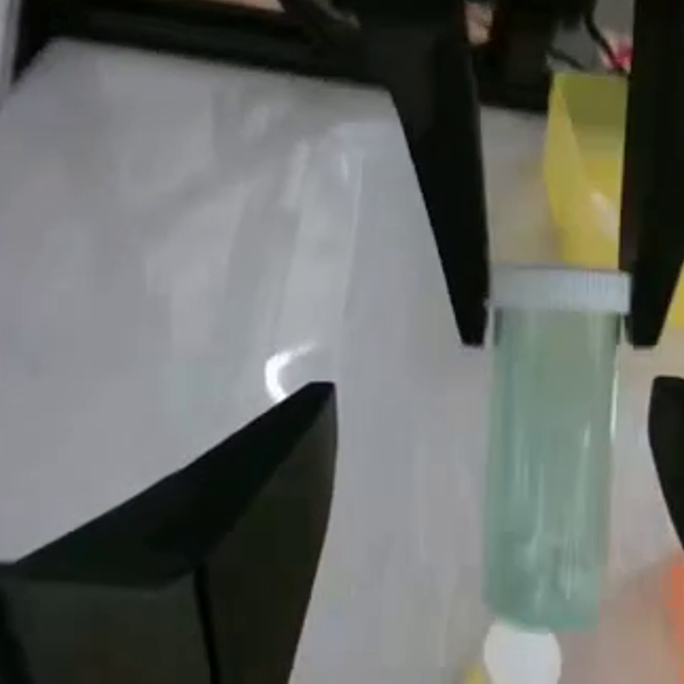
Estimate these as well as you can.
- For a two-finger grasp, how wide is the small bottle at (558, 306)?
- About 2.2 cm
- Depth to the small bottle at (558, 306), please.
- About 12.5 cm
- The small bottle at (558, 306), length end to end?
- About 6.5 cm
